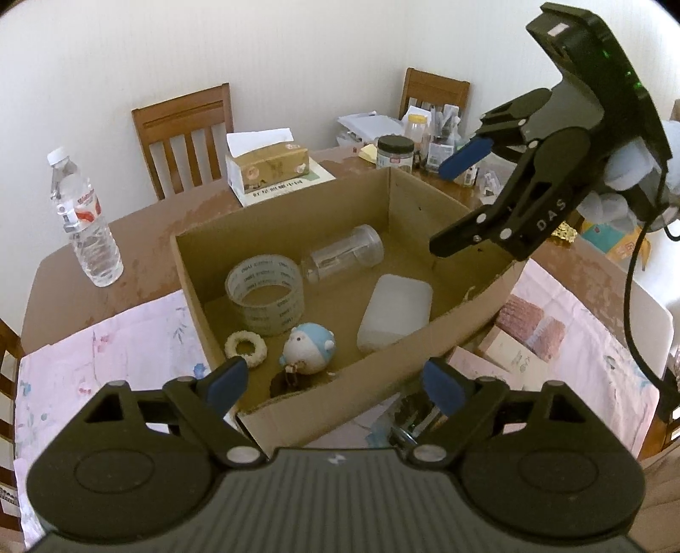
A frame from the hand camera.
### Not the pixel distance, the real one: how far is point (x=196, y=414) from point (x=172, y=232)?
48.9 cm

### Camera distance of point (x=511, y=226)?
14.6 cm

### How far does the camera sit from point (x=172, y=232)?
48.3 cm

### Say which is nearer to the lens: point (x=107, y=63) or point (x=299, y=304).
point (x=299, y=304)

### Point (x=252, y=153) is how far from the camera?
50.8 cm

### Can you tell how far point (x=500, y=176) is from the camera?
42.9 cm

